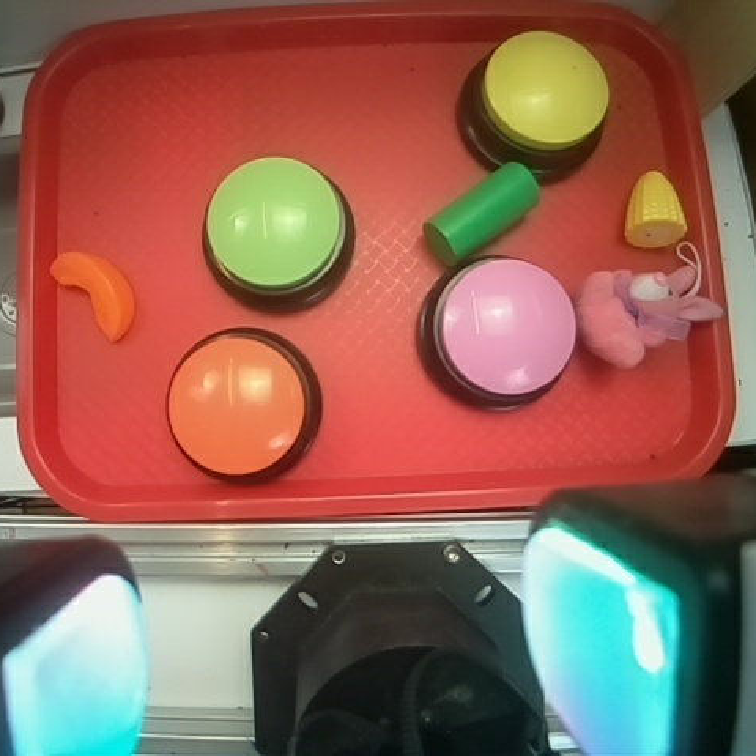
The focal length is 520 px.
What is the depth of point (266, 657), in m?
0.265
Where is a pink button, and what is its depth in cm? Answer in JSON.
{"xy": [503, 328], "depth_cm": 27.0}
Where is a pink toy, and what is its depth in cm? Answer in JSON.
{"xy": [629, 311], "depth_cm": 27.9}
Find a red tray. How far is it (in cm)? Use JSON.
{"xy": [70, 457], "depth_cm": 29.8}
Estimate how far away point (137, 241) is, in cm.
30.9
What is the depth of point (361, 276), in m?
0.305
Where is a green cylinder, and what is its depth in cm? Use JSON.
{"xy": [479, 214], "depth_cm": 28.1}
